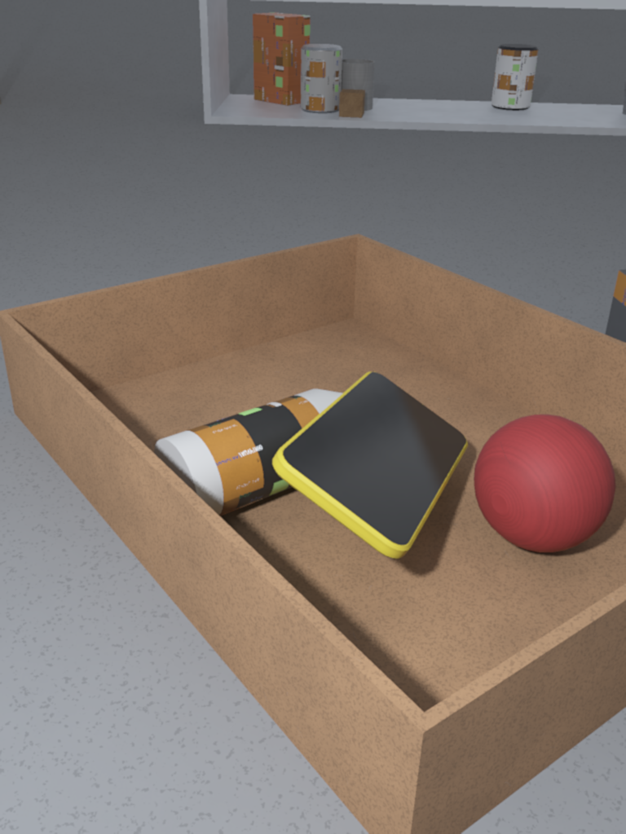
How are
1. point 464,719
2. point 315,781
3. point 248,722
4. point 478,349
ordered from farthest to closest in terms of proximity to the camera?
point 478,349 > point 248,722 > point 315,781 > point 464,719

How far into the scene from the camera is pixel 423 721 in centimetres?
25.8

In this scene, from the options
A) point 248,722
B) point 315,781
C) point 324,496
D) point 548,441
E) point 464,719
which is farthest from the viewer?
point 548,441

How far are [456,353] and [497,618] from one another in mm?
269

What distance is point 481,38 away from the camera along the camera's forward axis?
2899 millimetres

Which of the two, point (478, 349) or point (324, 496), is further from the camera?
point (478, 349)

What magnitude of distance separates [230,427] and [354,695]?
20.0 cm

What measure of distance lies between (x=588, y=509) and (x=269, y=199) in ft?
2.446

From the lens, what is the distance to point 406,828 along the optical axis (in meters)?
0.281

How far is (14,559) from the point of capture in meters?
0.435

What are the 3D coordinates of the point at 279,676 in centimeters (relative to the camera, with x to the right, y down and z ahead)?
(-1.3, 10.4, 33.0)

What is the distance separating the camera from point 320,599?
1.341ft

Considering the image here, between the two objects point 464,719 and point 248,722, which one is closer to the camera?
point 464,719

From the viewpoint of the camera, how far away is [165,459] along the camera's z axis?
1.482ft

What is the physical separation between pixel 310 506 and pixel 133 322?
206 mm

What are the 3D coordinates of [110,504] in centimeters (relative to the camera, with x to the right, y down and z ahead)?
(-11.0, 4.8, 44.9)

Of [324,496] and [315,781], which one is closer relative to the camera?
[315,781]

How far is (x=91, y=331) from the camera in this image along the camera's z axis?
22.48 inches

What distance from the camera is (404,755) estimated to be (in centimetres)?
26.7

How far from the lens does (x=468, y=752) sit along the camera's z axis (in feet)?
0.918

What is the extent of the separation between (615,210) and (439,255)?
1.007 feet

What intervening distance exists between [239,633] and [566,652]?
0.442 feet

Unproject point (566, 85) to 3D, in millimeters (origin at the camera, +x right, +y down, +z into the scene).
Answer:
(601, -789, 1966)
